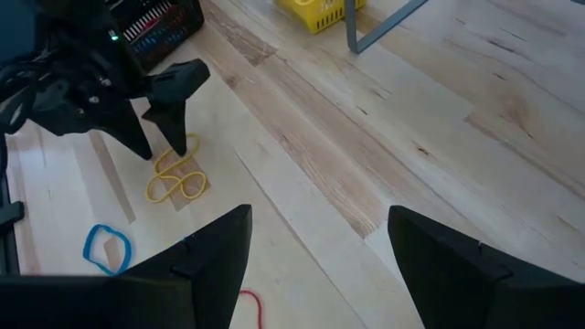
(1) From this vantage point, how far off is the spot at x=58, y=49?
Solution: 0.242 m
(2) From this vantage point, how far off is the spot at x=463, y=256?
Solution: 0.067 m
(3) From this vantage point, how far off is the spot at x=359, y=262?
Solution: 0.256 m
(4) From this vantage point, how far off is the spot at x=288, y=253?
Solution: 0.274 m
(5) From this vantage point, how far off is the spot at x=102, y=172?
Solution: 0.374 m
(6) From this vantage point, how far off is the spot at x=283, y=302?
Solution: 0.255 m
